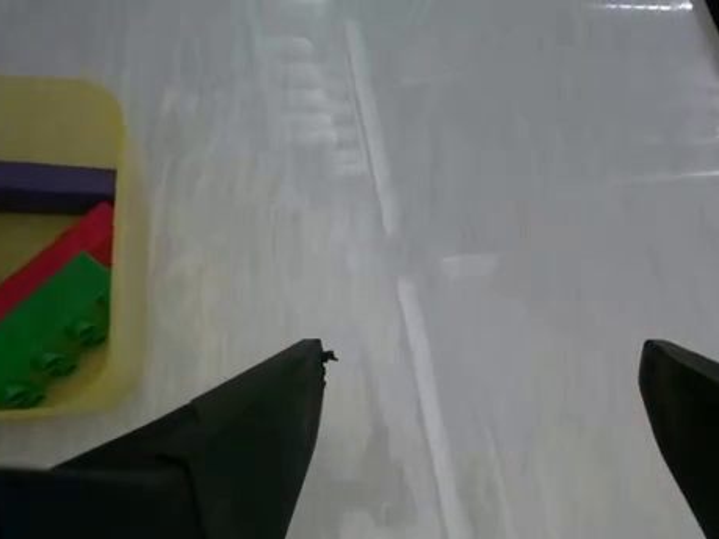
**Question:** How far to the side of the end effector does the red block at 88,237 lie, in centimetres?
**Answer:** 16.0 cm to the left

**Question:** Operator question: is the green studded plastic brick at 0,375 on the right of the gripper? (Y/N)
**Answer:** N

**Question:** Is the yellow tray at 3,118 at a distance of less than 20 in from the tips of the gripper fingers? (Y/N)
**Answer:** Y

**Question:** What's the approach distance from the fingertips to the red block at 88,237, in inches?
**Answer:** 4.8 in

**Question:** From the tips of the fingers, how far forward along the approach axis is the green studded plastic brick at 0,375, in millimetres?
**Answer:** 71 mm

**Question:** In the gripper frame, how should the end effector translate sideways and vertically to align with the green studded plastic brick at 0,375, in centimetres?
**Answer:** 17.2 cm to the left, 4.4 cm down

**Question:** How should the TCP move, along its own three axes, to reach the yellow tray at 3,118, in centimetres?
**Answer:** 18.3 cm to the left, 4.6 cm up, 12.0 cm forward

